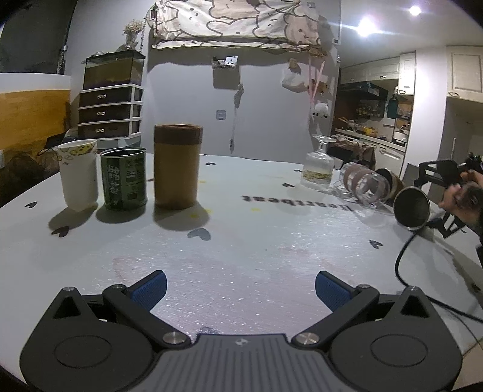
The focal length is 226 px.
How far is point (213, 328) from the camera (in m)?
0.15
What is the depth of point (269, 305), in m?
0.18
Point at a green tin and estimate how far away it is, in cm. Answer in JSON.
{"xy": [124, 178], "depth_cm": 27.8}
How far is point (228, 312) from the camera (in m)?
0.17
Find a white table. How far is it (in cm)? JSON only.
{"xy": [272, 242], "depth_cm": 26.9}
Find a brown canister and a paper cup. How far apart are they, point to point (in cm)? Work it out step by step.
Brown canister: pixel (178, 165), depth ≈ 29.2 cm
Paper cup: pixel (79, 174), depth ≈ 24.9 cm
Difference in the image plane ≈ 14.0 cm
Depth difference = 29.2 - 24.9 = 4.3 cm
Distance = √(difference in the image plane² + depth difference²) = √(14.0² + 4.3²) = 14.6 cm
